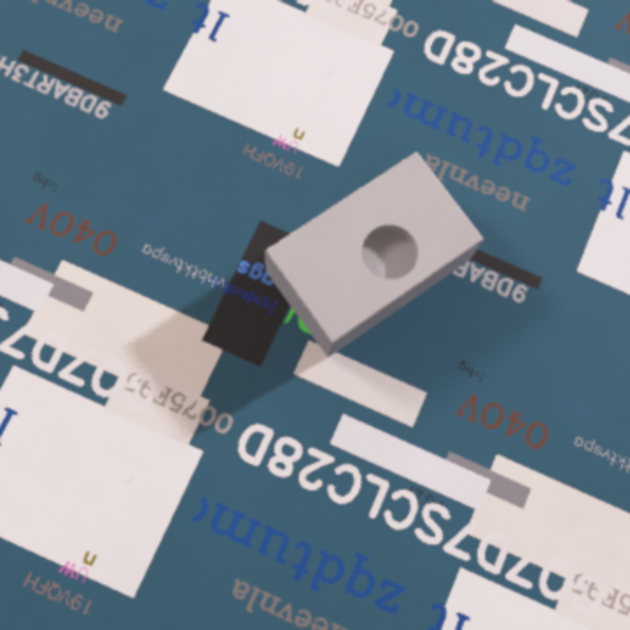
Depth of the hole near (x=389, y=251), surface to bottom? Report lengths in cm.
0.6
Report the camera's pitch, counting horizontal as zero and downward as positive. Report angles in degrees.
76
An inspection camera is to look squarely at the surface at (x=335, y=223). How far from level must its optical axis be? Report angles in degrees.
90
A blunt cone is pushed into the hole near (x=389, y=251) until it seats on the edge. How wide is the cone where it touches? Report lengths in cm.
2.1
